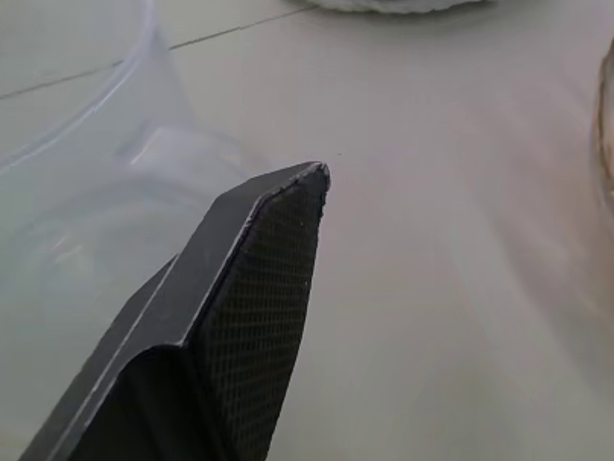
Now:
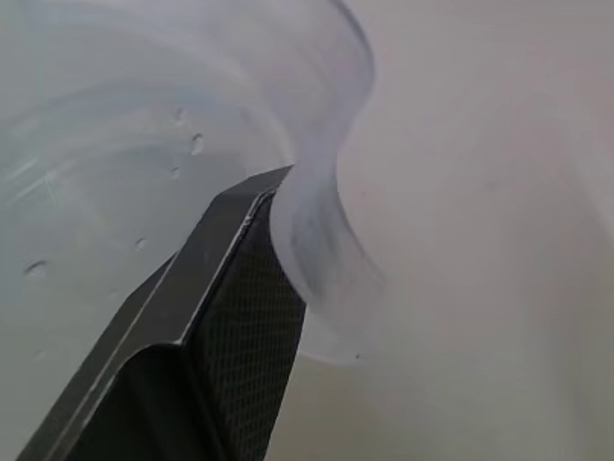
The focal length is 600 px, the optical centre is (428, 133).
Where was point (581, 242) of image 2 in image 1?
[433, 239]
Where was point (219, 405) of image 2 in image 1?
on the gripper
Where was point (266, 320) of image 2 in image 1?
on the gripper
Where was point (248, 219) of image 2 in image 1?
on the gripper
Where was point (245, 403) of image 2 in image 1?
on the gripper
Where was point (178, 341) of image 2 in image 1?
on the gripper
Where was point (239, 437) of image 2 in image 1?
on the gripper
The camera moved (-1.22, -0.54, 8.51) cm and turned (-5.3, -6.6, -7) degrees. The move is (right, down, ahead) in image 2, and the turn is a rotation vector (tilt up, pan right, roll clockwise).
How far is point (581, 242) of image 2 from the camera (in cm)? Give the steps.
Match in image 1: (433, 239)
Lens distortion: small
With the camera's turn undone = (433, 239) rotated by (5.3, 6.6, 7) degrees = (492, 187)
Disparity in x = 492 − 581 = -89 px
Pixels from centre = 492 − 428 = 64 px
Depth = (focal length × move right − pixels from centre × move ahead) ÷ disparity = (600 × (-1.22) − 64 × 8.51) ÷ (-89) = (-732 − 544.64) ÷ (-89) = -1276.64 ÷ (-89) = 14.3 cm
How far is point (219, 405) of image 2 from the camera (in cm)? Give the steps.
Match in image 1: it moves with the camera, so can't triangulate
Estimated depth ≈ 6.0 cm
